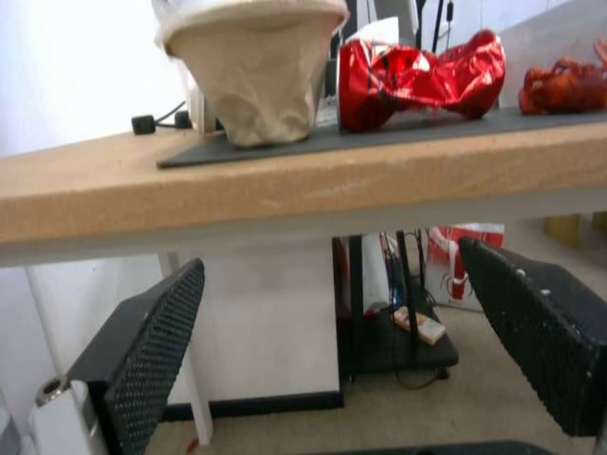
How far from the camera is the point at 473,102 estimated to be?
0.231m

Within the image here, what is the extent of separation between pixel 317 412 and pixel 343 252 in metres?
0.427

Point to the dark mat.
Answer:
(405, 129)

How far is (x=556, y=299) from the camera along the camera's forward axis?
0.074 m

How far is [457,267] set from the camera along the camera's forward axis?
4.351ft

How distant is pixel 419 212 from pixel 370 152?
3.9 cm

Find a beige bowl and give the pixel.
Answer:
(253, 70)

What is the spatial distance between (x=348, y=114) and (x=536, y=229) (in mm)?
2335

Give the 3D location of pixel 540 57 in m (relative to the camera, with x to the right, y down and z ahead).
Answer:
(0.204, -0.114, 0.266)

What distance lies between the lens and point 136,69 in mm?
769

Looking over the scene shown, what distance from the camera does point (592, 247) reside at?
1769mm

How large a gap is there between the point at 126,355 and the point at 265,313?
2.884 ft

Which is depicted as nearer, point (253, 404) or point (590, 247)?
point (253, 404)

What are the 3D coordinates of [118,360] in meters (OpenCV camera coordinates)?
(-0.044, 0.023, 0.071)

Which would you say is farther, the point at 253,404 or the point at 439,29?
the point at 439,29

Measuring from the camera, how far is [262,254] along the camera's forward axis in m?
0.888

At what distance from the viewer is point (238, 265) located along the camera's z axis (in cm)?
89.3

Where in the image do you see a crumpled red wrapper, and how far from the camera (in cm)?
[417,79], 22.9 cm

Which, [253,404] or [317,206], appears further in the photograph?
[253,404]

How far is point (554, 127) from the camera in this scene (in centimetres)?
18.7
